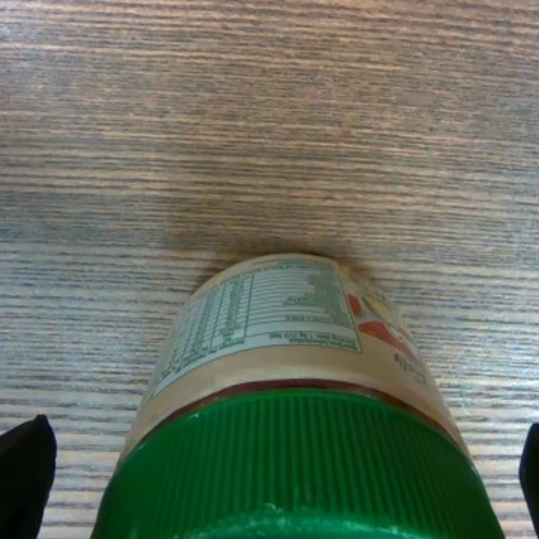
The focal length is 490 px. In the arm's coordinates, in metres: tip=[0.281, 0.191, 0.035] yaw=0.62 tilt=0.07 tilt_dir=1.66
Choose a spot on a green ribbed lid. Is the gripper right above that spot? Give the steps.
Green ribbed lid: pixel (300, 464)
Where the gripper would land: (282, 331)
Offset right in the image ≈ 0.001 m
Offset up in the image ≈ 0.024 m (measured parallel to the ground, though from here the point appears below the landing spot)
Image right, in the arm's axes = (cos(yaw), sin(yaw)) = (cos(0.62), sin(0.62)) = (0.814, 0.581)
Image up, in the arm's axes = (-sin(yaw), cos(yaw)) = (-0.581, 0.814)
Move = offset right · image right + offset up · image up = 0.001 · (0.814, 0.581) + 0.024 · (-0.581, 0.814) = (-0.013, 0.020) m
Goal = tip + move = (0.281, 0.191) + (-0.013, 0.020) = (0.268, 0.211) m
Length of the move = √((-0.013)² + 0.020²) = 0.024 m
Lined up (within 0.02 m)? 0.024 ≥ 0.02, so no
